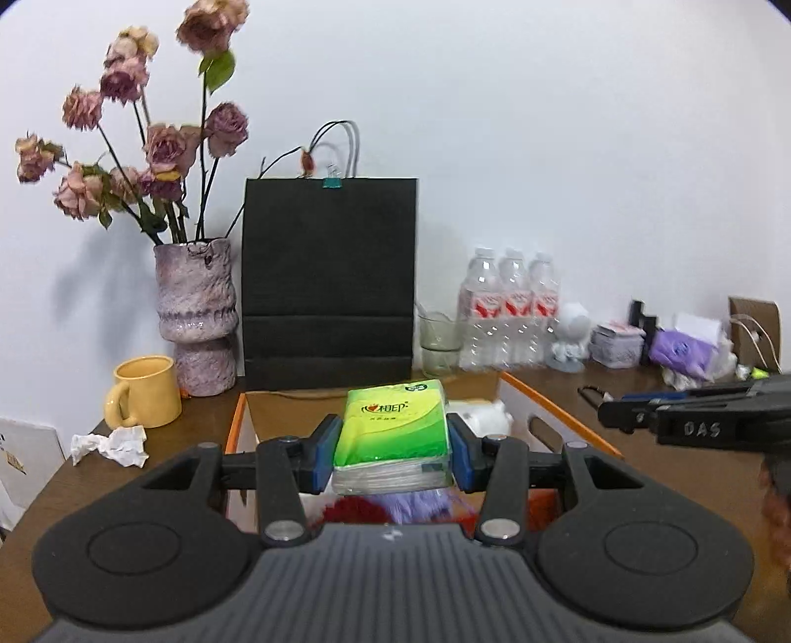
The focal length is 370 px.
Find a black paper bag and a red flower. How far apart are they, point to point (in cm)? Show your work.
Black paper bag: pixel (329, 282), depth: about 52.3 cm
Red flower: pixel (354, 510), depth: about 25.2 cm
Difference across the image: about 21.3 cm
Depth difference = 52.3 - 25.2 = 27.1 cm
Straight-line distance = sqrt(difference across the image^2 + depth difference^2) = sqrt(21.3^2 + 27.1^2) = 34.5 cm
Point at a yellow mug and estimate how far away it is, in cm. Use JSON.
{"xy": [146, 391], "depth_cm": 40.7}
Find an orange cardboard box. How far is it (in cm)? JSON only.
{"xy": [536, 408], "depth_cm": 40.6}
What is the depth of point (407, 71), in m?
0.551
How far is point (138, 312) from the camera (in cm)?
57.8
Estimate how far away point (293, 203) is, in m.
0.494
